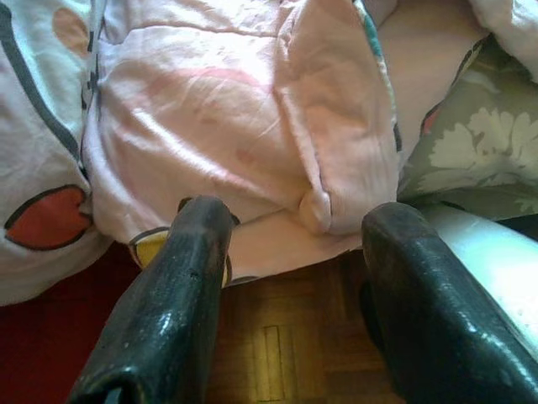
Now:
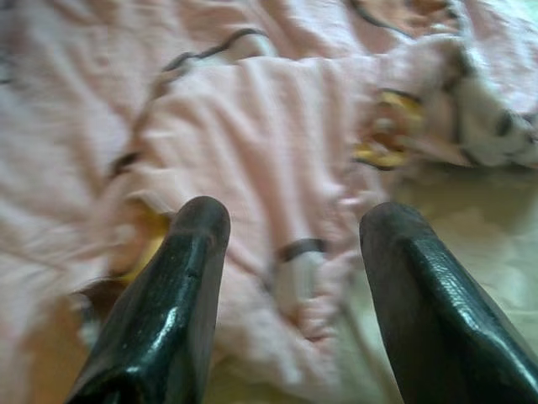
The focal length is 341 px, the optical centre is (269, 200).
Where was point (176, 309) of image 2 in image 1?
on the gripper
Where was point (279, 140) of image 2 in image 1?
out of view
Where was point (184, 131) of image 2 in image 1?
out of view
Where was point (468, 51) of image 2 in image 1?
out of view
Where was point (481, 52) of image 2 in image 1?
out of view
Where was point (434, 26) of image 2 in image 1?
out of view
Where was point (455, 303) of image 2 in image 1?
on the gripper
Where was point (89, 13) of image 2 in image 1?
out of view
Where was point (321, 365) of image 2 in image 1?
out of view
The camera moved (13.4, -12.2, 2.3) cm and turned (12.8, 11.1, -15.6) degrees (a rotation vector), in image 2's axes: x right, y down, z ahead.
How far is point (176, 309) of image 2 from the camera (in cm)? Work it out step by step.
Match in image 1: it moves with the camera, so can't triangulate
Estimated depth ≈ 5.7 cm
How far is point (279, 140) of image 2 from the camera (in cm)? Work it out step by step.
Match in image 1: out of view, so can't triangulate
Estimated depth ≈ 26.2 cm
